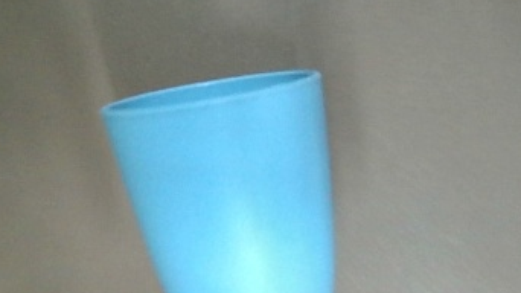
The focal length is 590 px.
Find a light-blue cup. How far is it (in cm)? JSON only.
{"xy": [224, 165], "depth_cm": 19.4}
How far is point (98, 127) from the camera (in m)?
0.253
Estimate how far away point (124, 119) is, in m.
0.192
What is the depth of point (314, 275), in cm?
22.6
